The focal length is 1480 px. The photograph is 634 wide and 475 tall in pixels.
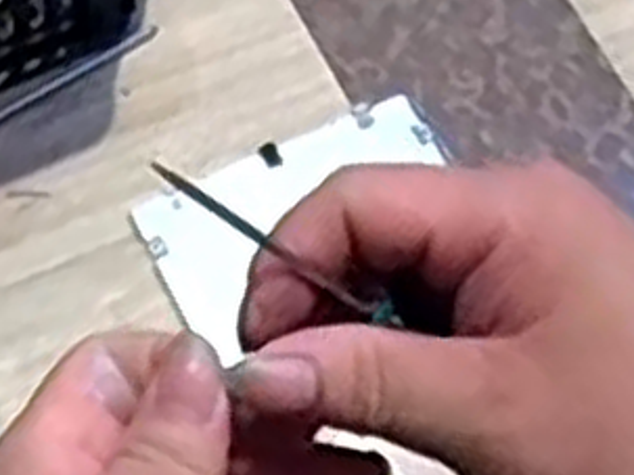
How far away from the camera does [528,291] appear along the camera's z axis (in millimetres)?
318

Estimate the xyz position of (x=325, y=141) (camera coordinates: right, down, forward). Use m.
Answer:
(0.003, -0.055, 0.869)

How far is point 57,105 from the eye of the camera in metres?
0.854

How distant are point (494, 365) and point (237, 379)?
0.055 m

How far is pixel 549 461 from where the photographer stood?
316mm

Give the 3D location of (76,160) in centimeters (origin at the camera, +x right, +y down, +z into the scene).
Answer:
(-13.9, -4.5, 84.5)

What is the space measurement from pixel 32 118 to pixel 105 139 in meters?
0.044

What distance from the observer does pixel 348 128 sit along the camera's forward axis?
87.6 cm

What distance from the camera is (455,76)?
2.938 feet

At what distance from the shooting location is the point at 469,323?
32.9 cm

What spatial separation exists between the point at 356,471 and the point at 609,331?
0.075 metres

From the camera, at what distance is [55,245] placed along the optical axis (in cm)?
82.1

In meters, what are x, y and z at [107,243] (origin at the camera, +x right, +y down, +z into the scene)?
(-0.117, 0.003, 0.823)

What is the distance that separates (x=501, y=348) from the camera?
12.54 inches

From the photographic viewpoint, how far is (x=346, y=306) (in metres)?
0.337
